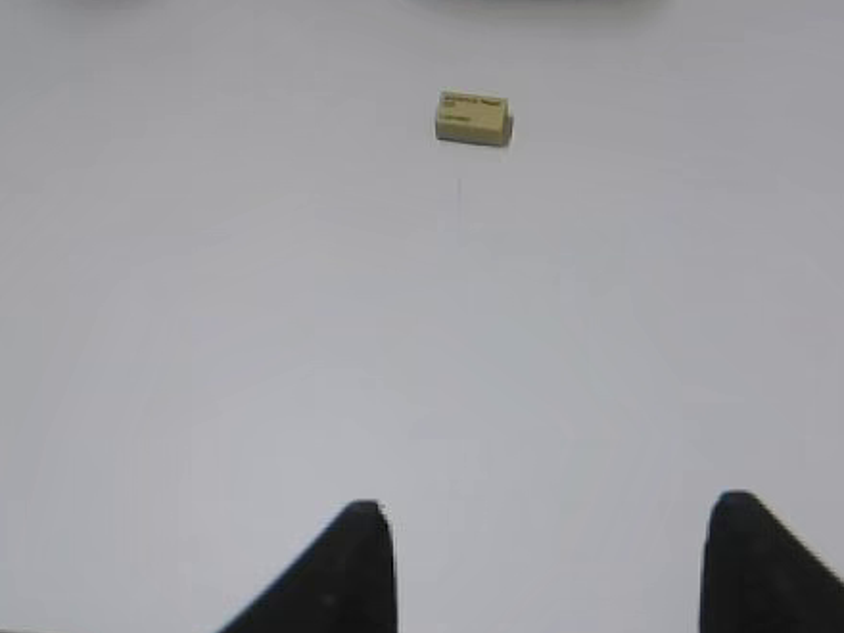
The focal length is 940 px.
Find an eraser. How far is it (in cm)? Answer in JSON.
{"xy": [468, 119], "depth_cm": 43.4}
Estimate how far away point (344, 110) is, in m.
0.448
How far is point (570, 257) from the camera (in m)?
0.408
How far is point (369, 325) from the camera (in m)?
0.387
